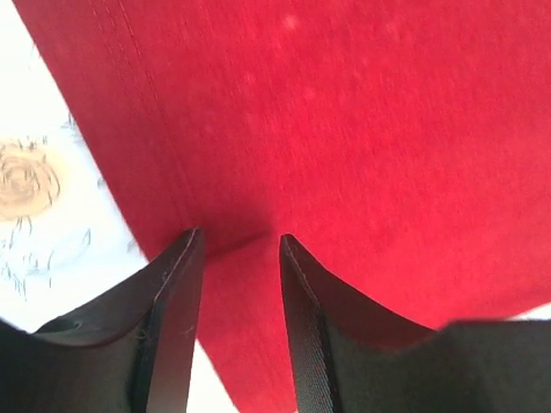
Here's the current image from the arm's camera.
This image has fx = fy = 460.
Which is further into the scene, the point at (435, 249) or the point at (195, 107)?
the point at (435, 249)
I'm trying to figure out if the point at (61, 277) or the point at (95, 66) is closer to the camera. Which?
the point at (95, 66)
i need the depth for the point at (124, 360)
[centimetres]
5.4 cm
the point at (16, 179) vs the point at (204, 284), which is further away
the point at (204, 284)
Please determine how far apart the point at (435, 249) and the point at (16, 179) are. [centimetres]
15.6 cm
